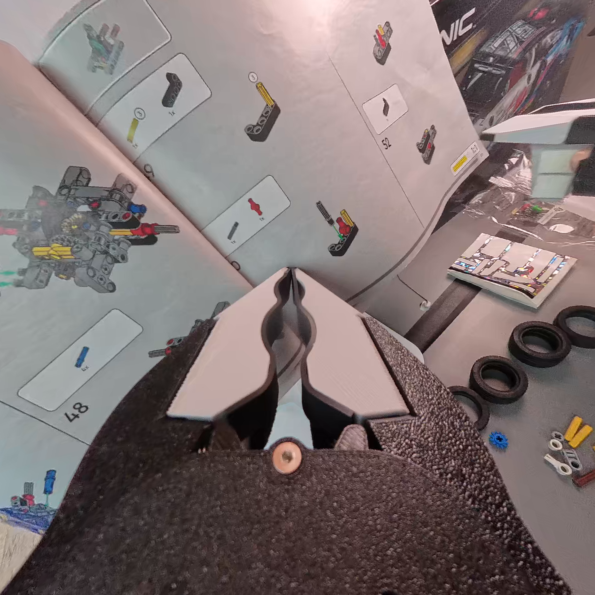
[INFO] closer: the point at x=271, y=395 or the point at x=507, y=90: point at x=271, y=395
[INFO] closer: the point at x=570, y=237 or the point at x=350, y=373: point at x=350, y=373
[INFO] depth at the point at x=385, y=374 (centimetres): 7
[INFO] closer: the point at x=546, y=459 or the point at x=300, y=108: point at x=300, y=108
[INFO] Distance (the point at x=300, y=108, the point at x=350, y=373) (centimetres): 15
